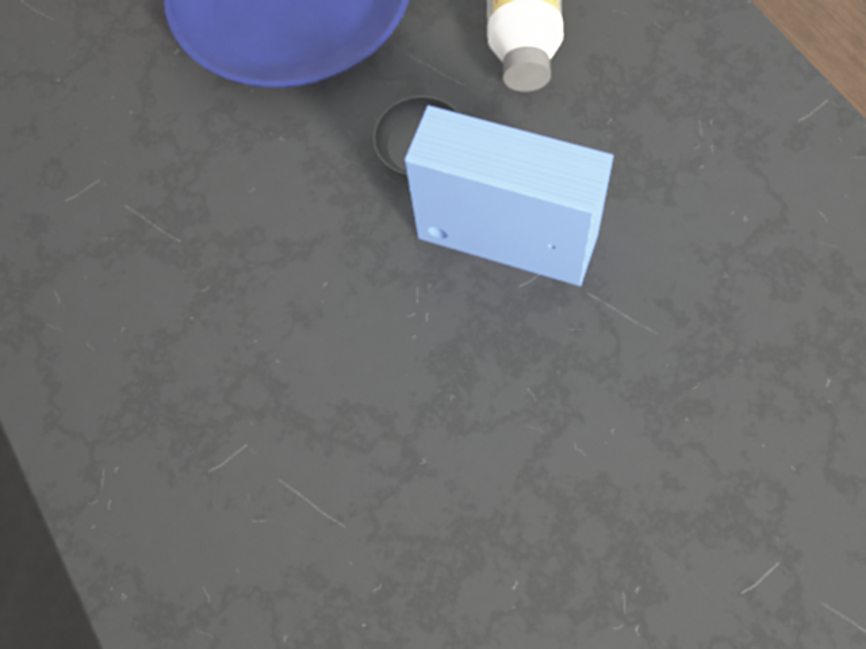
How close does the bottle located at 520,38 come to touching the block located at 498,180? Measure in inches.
roughly 3.0 inches
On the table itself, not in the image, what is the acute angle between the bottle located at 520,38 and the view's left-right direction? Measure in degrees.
roughly 90 deg
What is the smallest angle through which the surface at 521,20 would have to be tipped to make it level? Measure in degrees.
roughly 30 deg
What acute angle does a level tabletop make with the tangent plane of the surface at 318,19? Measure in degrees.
roughly 0 deg
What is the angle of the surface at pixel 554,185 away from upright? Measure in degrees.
roughly 90 deg
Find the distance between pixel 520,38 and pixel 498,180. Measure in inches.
roughly 5.6 inches
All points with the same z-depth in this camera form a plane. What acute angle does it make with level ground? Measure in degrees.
roughly 23 deg
